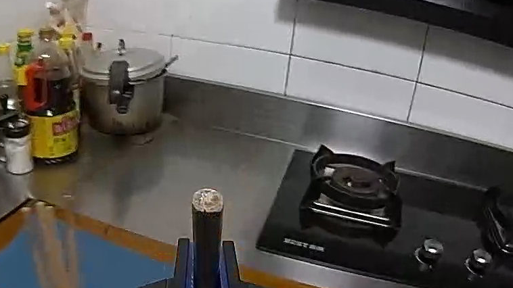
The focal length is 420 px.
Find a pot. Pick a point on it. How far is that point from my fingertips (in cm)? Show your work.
Where the fingertips would meet: pixel (202, 263), depth ≈ 12.9 cm
Pot: pixel (120, 80), depth ≈ 87.7 cm
Forward = object depth − fingertip depth = 87.7 − 12.9 = 74.8 cm
Right of the fingertips ≈ -17.1 cm
Down from the fingertips ≈ -18.3 cm
Total distance = √(forward² + right² + down²) = √(74.8² + (-17.1)² + (-18.3)²) = 78.9 cm
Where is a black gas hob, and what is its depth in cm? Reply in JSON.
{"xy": [357, 214], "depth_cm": 75.3}
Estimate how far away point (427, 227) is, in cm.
75.2
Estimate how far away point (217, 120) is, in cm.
112.2
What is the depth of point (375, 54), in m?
0.927
